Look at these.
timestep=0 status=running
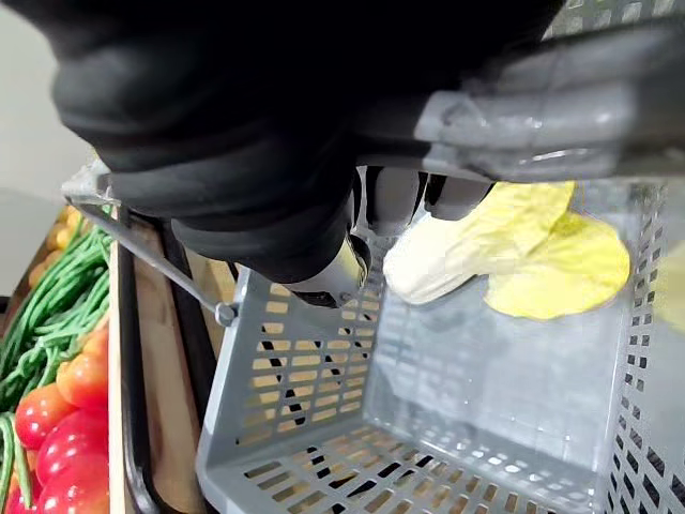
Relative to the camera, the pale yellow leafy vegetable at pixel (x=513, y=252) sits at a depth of 26.2 centimeters.
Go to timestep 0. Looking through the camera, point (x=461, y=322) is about 31.9 centimeters away.
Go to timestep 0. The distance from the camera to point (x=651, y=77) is 4.9 centimeters.
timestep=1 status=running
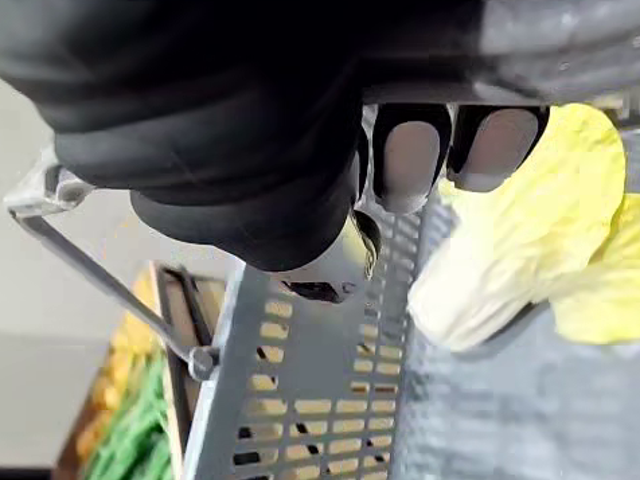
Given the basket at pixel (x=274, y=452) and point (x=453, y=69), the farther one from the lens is the basket at pixel (x=274, y=452).
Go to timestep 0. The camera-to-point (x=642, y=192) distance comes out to 24.3 centimeters.
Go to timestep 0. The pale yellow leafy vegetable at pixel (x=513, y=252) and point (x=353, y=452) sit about 22.2 centimeters from each other.
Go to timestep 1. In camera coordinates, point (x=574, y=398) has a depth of 25.7 centimeters.
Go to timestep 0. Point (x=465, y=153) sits 7.1 centimeters from the camera.
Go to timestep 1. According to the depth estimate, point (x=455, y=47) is 6.4 centimeters from the camera.
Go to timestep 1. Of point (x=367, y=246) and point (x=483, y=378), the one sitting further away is point (x=483, y=378).
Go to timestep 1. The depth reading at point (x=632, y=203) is 26.2 centimeters.
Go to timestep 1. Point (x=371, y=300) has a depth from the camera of 32.5 centimeters.
